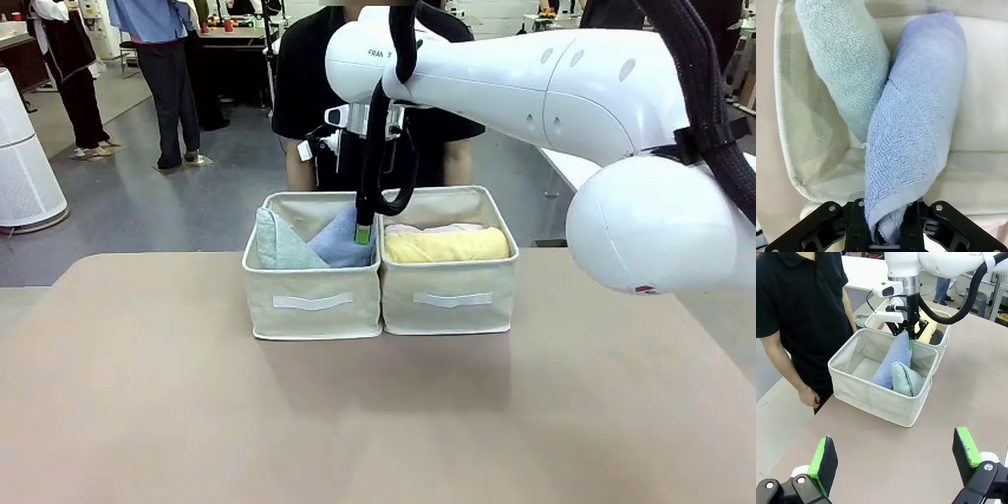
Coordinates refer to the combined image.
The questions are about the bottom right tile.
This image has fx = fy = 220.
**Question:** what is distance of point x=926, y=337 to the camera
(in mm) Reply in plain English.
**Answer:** The distance from the camera to point x=926, y=337 is 782 mm.

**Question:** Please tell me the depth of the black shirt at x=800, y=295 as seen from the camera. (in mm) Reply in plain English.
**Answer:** The depth of the black shirt at x=800, y=295 is 603 mm.

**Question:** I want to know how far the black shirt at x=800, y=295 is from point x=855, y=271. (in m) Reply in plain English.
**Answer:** As the crow flies, the black shirt at x=800, y=295 to point x=855, y=271 is 1.014 m.

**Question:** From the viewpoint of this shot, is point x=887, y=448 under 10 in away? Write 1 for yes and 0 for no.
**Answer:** 0

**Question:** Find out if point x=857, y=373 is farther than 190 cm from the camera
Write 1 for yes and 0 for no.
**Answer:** 0

